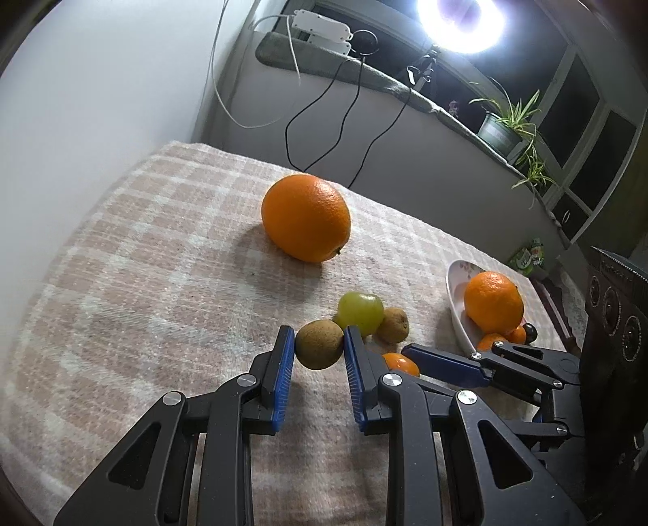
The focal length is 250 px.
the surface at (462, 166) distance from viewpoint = 563 mm
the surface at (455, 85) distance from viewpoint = 920 mm
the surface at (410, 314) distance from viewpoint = 214 mm
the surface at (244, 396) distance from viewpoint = 72 mm
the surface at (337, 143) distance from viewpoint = 512 mm
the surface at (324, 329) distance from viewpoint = 118 mm
